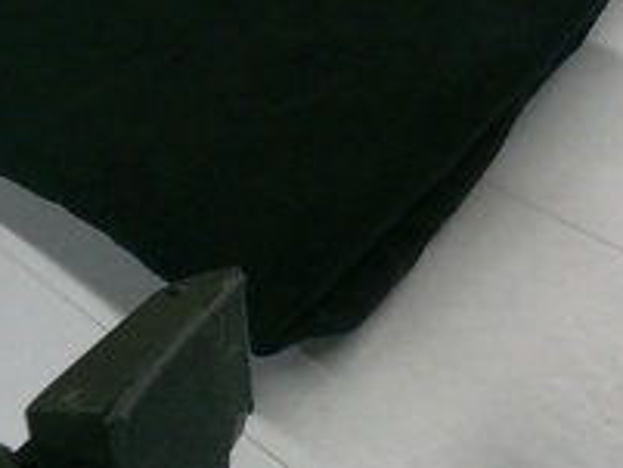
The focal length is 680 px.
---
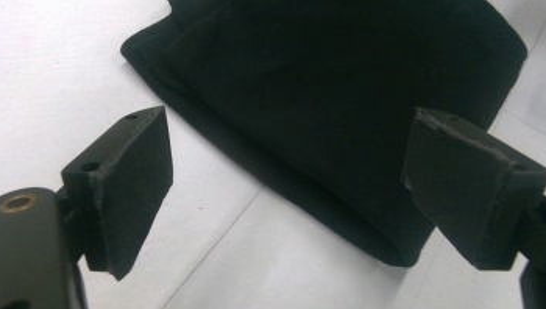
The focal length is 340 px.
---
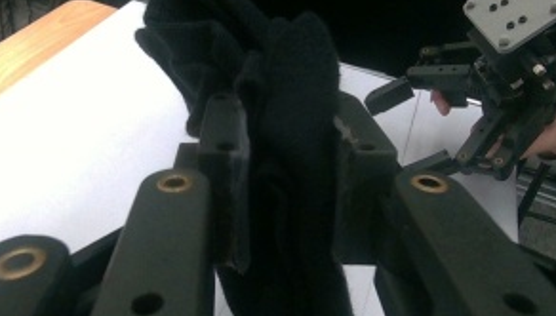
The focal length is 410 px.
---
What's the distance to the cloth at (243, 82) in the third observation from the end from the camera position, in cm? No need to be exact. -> Approximately 18 centimetres.
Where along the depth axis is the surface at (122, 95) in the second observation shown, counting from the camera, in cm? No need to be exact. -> Approximately 19 centimetres.
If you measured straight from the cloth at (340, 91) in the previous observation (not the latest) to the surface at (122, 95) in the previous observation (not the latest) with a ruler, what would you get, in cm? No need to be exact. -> Approximately 12 centimetres.
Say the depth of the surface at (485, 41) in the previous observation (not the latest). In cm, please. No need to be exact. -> Approximately 21 centimetres.
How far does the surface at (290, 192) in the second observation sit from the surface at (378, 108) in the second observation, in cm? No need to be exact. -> Approximately 7 centimetres.
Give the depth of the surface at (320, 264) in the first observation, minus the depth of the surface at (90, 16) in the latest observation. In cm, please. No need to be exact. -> -41 centimetres.
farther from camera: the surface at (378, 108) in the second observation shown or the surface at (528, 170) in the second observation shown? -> The surface at (378, 108) in the second observation shown.
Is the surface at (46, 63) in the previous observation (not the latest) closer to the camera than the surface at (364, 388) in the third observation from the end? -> No.
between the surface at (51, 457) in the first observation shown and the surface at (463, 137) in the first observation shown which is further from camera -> The surface at (463, 137) in the first observation shown.
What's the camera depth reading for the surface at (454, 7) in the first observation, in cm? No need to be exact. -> Approximately 18 centimetres.
